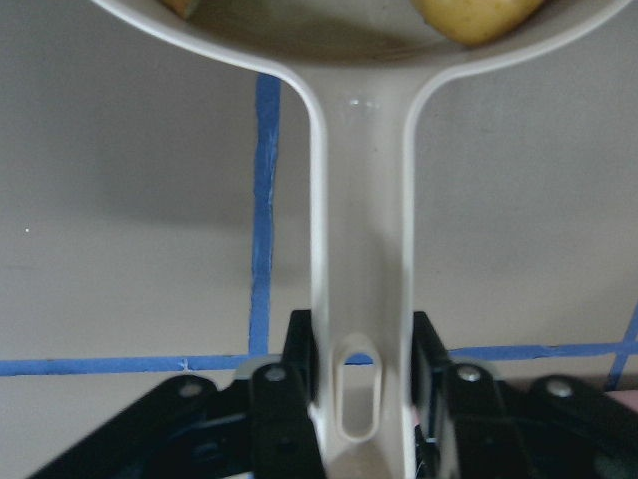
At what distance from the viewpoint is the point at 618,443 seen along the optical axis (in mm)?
89

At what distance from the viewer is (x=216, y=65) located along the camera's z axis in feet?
0.638

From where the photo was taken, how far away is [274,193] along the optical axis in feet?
0.711

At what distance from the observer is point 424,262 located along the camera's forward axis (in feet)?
0.788

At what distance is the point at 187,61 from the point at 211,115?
23 millimetres

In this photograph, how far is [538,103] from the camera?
8.71 inches

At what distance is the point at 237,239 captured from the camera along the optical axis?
22.2cm

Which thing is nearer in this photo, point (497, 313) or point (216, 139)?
point (216, 139)

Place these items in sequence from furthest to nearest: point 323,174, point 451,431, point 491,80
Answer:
point 491,80
point 323,174
point 451,431

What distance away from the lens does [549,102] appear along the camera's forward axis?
222 millimetres

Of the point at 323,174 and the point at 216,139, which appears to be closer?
the point at 323,174

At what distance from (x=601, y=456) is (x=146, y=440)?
90mm

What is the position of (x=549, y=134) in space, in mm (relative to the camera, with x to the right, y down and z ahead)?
(114, -52, 227)

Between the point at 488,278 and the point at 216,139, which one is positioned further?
the point at 488,278

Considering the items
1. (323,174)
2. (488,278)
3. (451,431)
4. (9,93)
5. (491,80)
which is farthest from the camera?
(488,278)

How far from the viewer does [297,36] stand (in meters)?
0.167

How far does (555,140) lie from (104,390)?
0.261 meters

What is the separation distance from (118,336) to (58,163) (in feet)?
0.286

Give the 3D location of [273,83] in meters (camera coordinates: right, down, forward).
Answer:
(-0.020, -0.068, 0.200)

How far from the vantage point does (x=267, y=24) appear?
0.165 m

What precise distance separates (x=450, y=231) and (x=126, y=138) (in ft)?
0.524

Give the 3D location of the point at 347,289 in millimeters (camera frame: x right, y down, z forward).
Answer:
(9, 16, 146)

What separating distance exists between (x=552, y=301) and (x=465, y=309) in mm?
53
